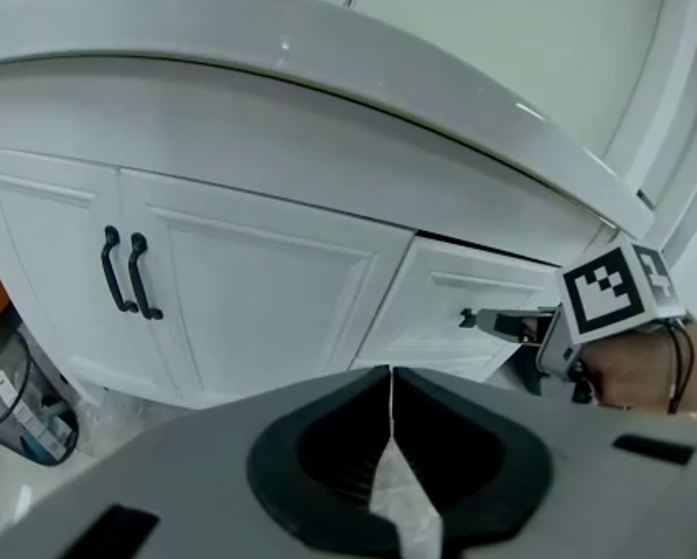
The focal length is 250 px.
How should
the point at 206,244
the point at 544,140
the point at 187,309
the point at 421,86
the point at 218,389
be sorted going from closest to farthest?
the point at 421,86 < the point at 544,140 < the point at 206,244 < the point at 187,309 < the point at 218,389

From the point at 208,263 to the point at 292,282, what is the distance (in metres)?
0.092

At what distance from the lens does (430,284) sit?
0.969 ft

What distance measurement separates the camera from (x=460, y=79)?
4.64 inches

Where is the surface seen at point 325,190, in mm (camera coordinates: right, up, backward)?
(-21, 76, -207)

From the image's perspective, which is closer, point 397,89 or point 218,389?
point 397,89

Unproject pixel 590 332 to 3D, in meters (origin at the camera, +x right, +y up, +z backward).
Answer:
(0.174, -0.046, -0.132)

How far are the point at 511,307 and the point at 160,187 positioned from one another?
48.2 cm

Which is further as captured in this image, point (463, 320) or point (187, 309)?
point (463, 320)

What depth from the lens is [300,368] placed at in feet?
1.308

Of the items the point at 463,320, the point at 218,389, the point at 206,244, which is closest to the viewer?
the point at 206,244

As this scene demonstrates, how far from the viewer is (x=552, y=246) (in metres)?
0.271

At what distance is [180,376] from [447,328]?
1.507ft

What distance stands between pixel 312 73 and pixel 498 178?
0.192m

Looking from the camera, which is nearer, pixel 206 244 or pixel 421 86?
pixel 421 86

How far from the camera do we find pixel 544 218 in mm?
237

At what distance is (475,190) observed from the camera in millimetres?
211

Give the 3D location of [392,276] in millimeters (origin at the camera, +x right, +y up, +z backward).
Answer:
(50, 3, -281)

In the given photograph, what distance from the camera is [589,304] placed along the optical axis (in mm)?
136

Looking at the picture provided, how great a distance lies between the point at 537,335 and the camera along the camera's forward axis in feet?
0.626

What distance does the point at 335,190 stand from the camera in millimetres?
207

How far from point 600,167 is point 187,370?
2.061ft

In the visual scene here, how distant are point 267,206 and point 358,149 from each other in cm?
9.4
